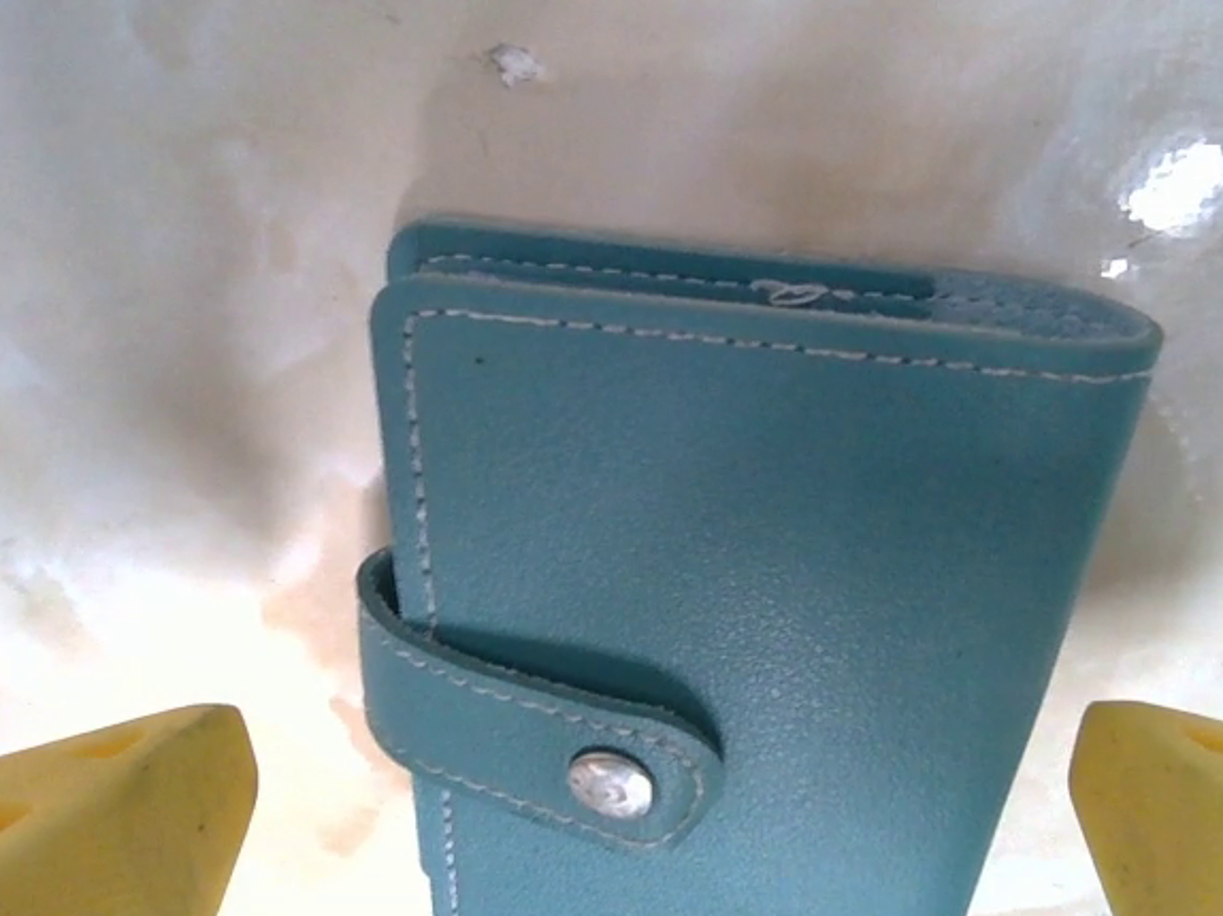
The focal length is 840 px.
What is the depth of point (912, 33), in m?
0.079
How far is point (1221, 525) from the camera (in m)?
0.098
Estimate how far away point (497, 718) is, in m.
0.089
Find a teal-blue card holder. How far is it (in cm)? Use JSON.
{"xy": [746, 522], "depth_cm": 7.8}
